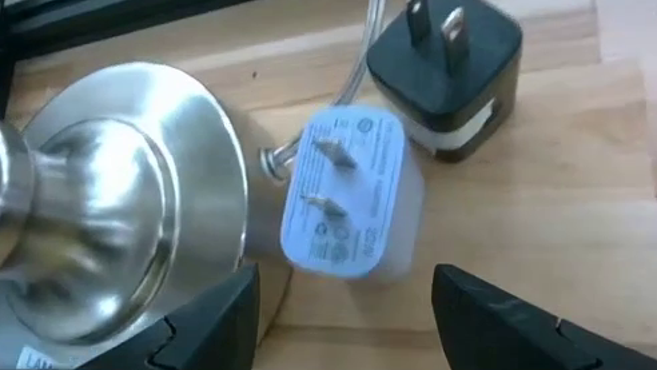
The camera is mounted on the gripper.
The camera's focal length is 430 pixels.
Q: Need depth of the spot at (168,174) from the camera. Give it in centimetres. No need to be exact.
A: 14 centimetres
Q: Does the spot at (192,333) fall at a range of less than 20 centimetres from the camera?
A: yes
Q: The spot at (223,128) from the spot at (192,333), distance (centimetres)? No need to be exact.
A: 9 centimetres
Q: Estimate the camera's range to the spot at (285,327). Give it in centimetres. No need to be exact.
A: 15 centimetres
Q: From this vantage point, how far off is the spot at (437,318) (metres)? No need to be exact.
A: 0.10 metres
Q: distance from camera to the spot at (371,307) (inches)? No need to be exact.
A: 6 inches
